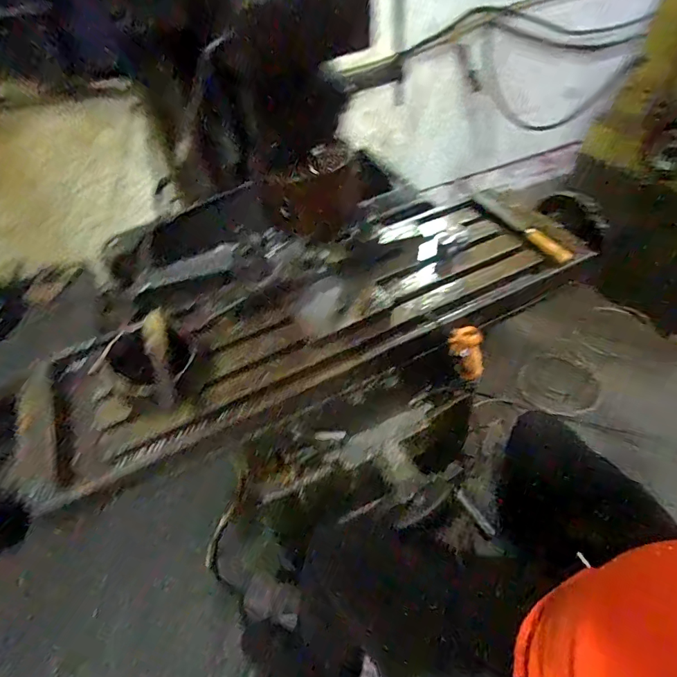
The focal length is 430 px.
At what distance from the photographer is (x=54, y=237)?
1.54 metres

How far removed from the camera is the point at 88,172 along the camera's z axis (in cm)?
143.1

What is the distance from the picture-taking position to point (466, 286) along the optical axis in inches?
24.85

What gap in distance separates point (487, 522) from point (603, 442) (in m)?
0.22

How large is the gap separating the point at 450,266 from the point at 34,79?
1329mm

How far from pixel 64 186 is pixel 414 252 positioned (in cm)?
135.2

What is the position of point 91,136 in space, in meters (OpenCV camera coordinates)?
(-0.785, -0.644, 1.355)

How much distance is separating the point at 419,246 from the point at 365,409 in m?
0.28

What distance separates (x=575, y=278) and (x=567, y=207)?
178 millimetres

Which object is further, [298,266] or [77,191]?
[77,191]

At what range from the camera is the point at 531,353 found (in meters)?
0.67

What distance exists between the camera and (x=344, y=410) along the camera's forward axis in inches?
25.87

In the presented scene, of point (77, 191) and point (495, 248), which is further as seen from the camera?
point (77, 191)

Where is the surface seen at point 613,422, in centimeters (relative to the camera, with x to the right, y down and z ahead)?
(41.2, 12.6, 63.8)

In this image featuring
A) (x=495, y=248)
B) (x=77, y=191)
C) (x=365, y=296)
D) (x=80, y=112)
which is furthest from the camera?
(x=77, y=191)

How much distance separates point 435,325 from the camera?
1.945 ft

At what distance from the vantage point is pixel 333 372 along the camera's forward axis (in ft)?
1.85

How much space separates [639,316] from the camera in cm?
62.5

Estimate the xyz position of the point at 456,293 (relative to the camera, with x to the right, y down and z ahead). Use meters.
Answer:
(0.173, -0.067, 0.625)

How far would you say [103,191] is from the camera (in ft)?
4.85

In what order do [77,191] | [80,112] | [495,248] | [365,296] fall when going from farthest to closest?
[77,191]
[80,112]
[495,248]
[365,296]

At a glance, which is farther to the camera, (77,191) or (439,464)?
(77,191)

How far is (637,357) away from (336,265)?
18.50 inches
